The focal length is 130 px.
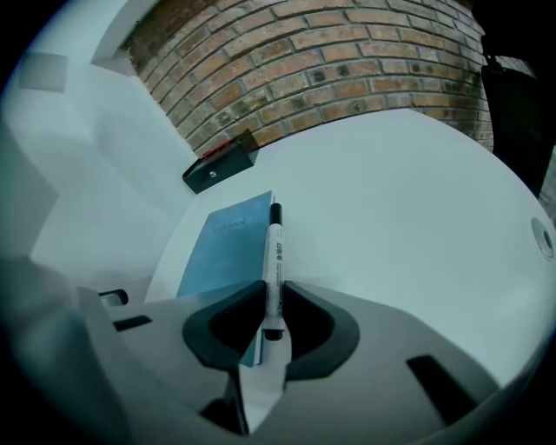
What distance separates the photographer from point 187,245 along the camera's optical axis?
0.240m

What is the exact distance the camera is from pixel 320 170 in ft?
0.679

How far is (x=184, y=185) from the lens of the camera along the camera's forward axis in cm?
39.8

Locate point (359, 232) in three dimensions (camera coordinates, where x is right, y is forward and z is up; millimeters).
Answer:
(82, 118, -13)

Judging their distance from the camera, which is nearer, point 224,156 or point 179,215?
point 224,156

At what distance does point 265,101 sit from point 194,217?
1.310 ft

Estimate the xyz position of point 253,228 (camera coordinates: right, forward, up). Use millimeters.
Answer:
(-31, 171, -11)

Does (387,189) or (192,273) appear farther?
(192,273)

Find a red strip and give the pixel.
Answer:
(215, 150)

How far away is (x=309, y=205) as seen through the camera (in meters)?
0.169

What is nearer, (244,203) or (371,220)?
(371,220)

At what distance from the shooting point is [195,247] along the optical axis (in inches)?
8.08

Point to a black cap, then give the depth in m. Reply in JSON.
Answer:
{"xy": [276, 214], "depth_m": 0.159}

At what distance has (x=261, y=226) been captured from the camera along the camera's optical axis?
166 millimetres

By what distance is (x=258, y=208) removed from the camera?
0.634 feet

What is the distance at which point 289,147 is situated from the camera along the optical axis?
0.329m

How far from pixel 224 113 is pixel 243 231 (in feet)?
1.383

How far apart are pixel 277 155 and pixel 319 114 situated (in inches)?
8.38

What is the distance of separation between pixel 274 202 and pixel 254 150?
0.258 meters

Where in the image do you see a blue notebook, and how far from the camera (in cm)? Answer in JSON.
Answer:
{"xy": [228, 244], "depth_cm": 17.1}
